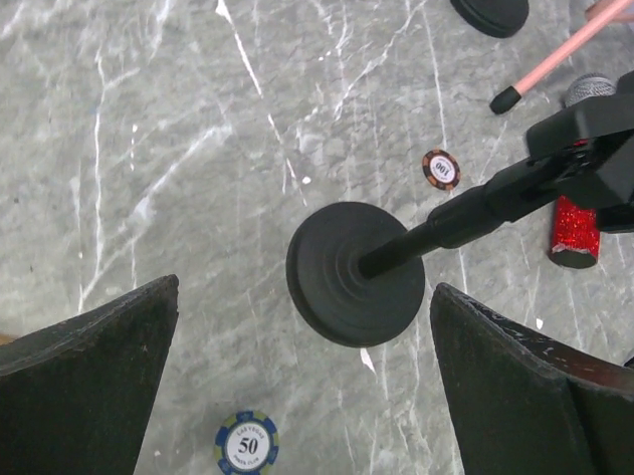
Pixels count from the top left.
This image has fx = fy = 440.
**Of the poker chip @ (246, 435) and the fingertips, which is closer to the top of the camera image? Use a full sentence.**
The fingertips are closer to the top edge than the poker chip @ (246, 435).

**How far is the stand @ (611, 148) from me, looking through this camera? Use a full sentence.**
The camera sees the stand @ (611, 148) at a depth of 0.135m.

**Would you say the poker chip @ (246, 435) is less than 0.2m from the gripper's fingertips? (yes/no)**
yes

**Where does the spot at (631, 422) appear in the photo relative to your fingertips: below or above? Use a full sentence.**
In the photo, the spot at (631, 422) is below the fingertips.

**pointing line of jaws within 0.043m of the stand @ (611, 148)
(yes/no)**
no

